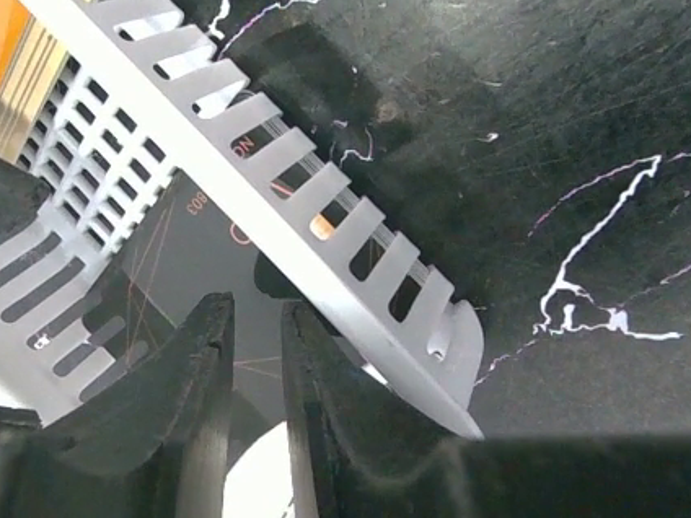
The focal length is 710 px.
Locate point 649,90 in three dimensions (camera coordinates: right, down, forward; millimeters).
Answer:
(48, -27, 116)

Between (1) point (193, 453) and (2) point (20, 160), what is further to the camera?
(2) point (20, 160)

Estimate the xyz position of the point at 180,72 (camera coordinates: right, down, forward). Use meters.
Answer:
(-0.031, -0.035, 0.127)

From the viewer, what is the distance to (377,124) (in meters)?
0.137

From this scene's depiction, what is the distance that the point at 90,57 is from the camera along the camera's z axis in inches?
4.35

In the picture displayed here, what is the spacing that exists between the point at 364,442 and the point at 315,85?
83mm

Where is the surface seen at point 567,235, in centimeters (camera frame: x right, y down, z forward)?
(4.0, -0.4, 13.3)

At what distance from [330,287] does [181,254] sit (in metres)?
0.065

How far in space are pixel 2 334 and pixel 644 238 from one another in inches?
5.76

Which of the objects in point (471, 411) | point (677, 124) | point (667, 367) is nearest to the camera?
point (677, 124)

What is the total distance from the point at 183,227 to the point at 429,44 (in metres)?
0.074

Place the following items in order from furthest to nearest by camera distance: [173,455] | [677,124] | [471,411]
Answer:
[471,411] → [677,124] → [173,455]

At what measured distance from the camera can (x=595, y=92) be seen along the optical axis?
0.119m

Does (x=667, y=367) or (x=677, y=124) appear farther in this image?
(x=667, y=367)

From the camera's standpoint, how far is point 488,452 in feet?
0.112

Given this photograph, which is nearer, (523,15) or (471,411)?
(523,15)

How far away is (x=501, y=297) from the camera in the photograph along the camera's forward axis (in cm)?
14.4

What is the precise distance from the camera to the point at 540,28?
0.387 feet

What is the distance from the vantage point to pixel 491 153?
131 millimetres

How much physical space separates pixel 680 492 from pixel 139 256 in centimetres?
15.8

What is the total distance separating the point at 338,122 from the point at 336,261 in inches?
1.37

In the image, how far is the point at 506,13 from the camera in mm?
119

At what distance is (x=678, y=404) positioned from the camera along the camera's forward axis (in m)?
0.140
